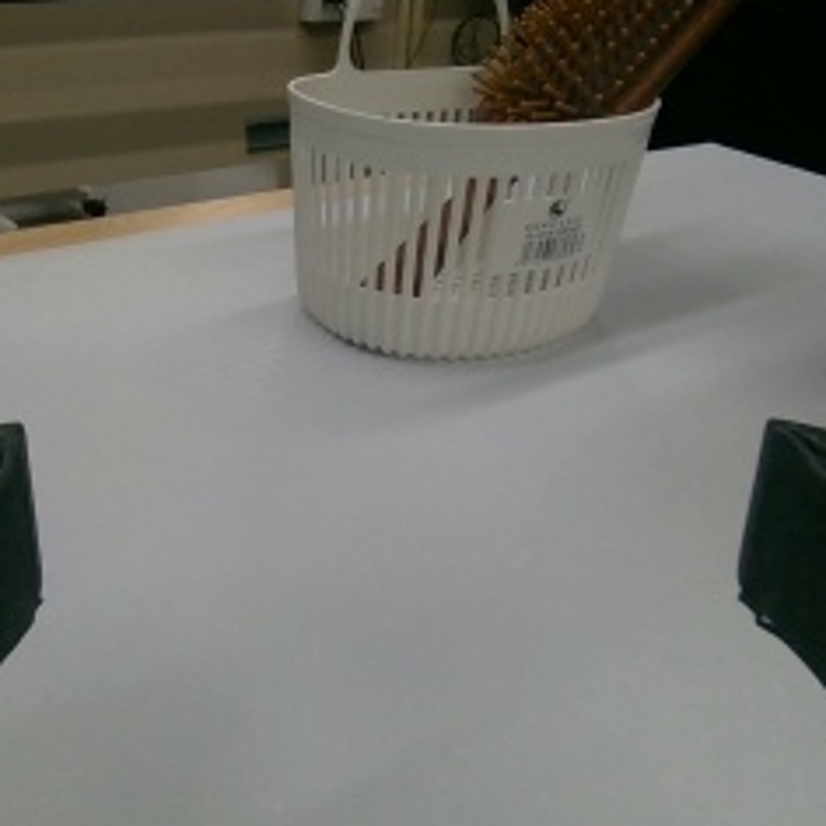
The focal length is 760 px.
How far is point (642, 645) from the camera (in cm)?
20.6
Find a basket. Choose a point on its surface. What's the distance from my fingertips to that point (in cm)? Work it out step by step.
Where the fingertips would meet: at (370, 456), depth ≈ 11.4 cm
Basket: at (463, 232), depth ≈ 29.5 cm
Forward = object depth - fingertip depth = 29.5 - 11.4 = 18.1 cm
Right of the fingertips ≈ 5.2 cm
Down from the fingertips ≈ -7.5 cm
Distance = √(forward² + right² + down²) = √(18.1² + 5.2² + (-7.5)²) = 20.3 cm
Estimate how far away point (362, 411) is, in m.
0.300
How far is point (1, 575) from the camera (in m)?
0.081
